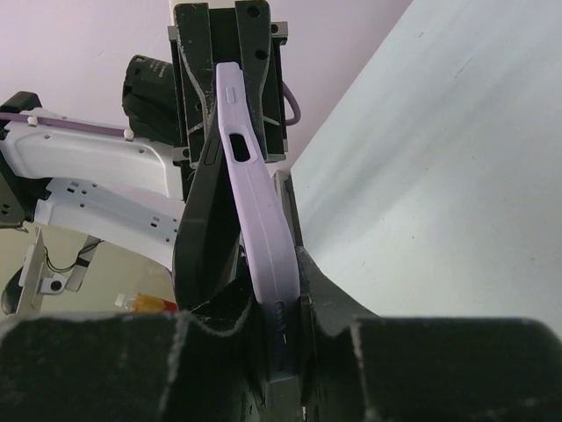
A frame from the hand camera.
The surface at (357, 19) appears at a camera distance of 0.596 m.
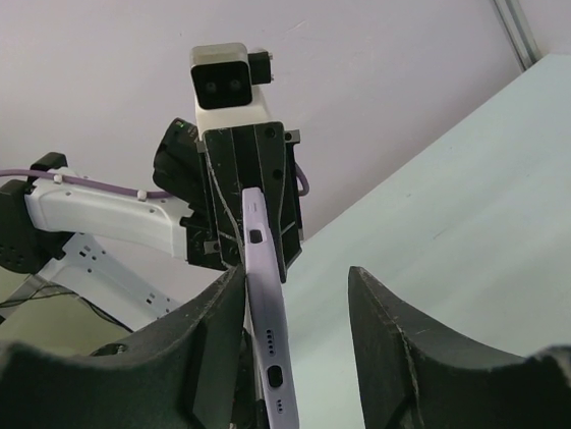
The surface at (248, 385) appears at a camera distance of 0.604 m.
